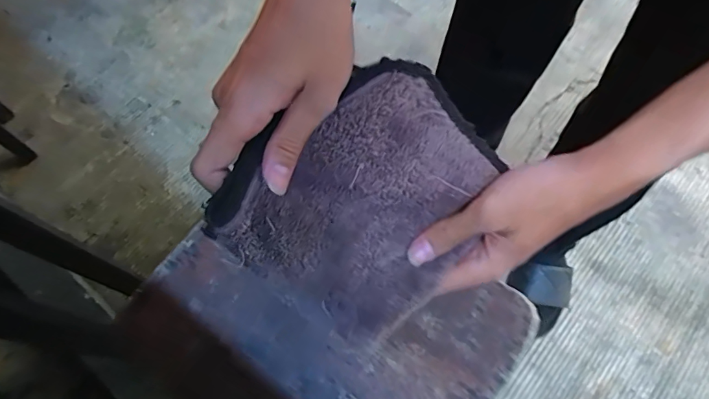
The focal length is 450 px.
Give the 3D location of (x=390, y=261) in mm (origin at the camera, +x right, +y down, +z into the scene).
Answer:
(23, 40, 294)

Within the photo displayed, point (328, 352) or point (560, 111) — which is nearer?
point (328, 352)

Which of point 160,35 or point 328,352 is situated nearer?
point 328,352

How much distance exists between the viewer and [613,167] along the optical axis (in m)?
0.259

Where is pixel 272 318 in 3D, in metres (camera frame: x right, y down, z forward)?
(-0.071, 0.102, 0.388)

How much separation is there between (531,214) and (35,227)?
47.8 cm

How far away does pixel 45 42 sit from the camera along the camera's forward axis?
3.812ft

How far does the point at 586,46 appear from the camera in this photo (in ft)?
3.700

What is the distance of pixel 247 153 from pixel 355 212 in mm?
80

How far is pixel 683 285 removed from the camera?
3.015 feet

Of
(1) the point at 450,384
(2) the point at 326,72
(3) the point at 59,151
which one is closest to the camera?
(2) the point at 326,72

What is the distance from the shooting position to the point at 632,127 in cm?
26.2

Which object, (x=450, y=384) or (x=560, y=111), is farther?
(x=560, y=111)

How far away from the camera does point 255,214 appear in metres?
0.251

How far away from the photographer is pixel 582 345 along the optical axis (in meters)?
0.866

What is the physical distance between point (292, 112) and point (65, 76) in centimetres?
110.2

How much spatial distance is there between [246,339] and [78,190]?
2.614ft

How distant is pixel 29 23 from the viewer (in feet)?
3.973

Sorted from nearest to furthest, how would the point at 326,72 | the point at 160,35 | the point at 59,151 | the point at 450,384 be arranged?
the point at 326,72
the point at 450,384
the point at 59,151
the point at 160,35

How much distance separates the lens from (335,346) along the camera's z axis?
38.0cm

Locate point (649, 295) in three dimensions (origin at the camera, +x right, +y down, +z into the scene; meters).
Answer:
(0.594, 0.194, 0.907)

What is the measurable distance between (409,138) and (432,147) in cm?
1.6

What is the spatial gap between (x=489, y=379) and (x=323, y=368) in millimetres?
136
